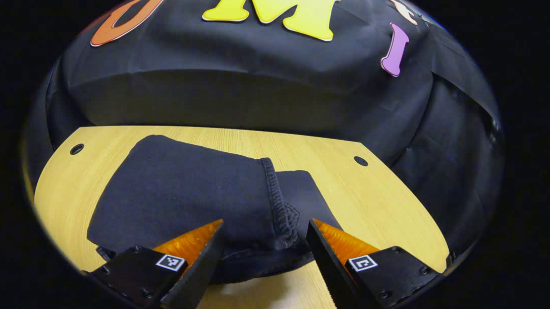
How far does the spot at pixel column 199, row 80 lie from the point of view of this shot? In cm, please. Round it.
Approximately 32 centimeters
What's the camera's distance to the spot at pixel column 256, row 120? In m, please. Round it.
Approximately 0.43 meters
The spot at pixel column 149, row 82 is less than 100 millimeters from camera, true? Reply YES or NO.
NO
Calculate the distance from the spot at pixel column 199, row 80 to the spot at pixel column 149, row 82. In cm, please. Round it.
Approximately 14 centimeters
